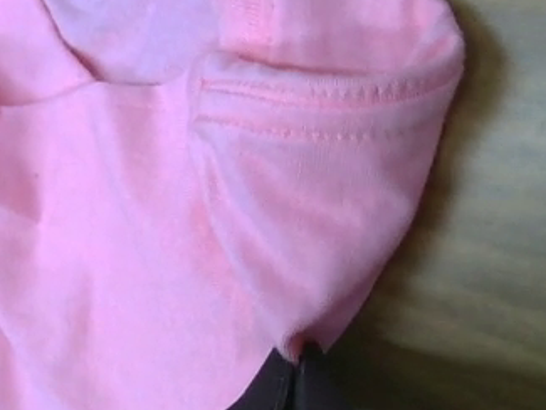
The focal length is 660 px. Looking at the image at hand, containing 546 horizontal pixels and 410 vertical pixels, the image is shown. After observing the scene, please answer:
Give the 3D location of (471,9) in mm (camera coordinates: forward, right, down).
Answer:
(118, 35, -35)

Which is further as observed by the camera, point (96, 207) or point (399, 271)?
point (96, 207)

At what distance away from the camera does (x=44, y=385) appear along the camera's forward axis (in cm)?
21.3

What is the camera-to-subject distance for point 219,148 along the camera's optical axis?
5.61 inches

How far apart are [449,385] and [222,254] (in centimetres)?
6.1

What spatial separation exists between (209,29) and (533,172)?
0.267 ft

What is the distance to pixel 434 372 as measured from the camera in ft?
0.423

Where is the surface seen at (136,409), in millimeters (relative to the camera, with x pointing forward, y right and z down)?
(187, -39, 58)

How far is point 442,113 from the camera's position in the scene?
119 mm

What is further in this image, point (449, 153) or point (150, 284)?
point (150, 284)

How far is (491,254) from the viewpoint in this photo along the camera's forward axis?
11.9cm

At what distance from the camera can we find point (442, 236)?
12.6cm

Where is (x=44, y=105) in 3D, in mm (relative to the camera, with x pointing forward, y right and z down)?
(205, -67, -29)

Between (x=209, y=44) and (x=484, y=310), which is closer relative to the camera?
(x=484, y=310)

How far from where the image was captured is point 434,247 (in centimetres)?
12.7

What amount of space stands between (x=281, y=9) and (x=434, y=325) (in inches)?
2.72

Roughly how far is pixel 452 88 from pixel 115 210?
10.4cm

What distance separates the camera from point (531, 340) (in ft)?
0.376

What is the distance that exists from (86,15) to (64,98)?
2.4 cm

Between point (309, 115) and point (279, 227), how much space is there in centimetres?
2.3

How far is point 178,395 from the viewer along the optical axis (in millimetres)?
174

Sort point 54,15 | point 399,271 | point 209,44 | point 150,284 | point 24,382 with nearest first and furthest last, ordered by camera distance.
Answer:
point 399,271 → point 209,44 → point 150,284 → point 54,15 → point 24,382

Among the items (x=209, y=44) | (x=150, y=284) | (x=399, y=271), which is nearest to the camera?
(x=399, y=271)
